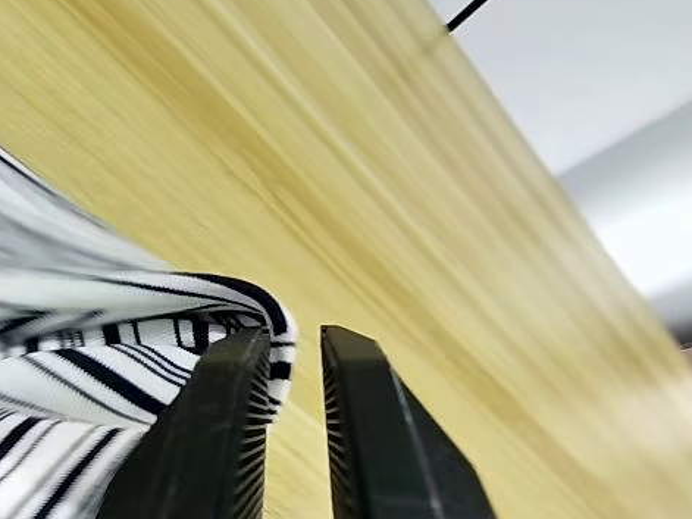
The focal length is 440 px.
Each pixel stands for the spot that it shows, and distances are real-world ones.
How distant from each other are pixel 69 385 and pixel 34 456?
22mm

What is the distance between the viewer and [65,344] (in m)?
0.133

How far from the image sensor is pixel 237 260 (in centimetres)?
21.8

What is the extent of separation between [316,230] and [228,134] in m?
0.075

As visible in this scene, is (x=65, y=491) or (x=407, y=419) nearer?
(x=407, y=419)

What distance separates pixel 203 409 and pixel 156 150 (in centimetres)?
18.2

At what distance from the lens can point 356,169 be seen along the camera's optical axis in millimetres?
358

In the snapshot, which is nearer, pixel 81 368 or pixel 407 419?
pixel 407 419

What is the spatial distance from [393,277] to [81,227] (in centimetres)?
20.9

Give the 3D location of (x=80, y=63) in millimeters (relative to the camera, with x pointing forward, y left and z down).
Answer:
(204, 122, -89)

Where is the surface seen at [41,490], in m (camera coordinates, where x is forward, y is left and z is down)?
(0.111, 0.085, 0.064)

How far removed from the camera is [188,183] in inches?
8.63

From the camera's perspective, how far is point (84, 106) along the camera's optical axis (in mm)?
195

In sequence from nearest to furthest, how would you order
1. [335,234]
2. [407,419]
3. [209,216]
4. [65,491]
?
[407,419]
[65,491]
[209,216]
[335,234]

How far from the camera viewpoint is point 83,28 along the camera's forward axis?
0.215 metres

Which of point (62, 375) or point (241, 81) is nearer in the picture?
point (62, 375)

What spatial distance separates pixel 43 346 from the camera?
0.129 m

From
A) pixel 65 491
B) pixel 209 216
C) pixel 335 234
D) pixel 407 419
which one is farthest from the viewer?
pixel 335 234

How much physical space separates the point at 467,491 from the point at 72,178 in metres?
0.181

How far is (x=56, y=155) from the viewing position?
17.3cm

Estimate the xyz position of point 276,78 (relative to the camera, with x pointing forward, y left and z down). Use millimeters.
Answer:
(330, 50, -127)

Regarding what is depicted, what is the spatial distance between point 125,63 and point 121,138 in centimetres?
4.9

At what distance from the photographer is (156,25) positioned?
0.846ft
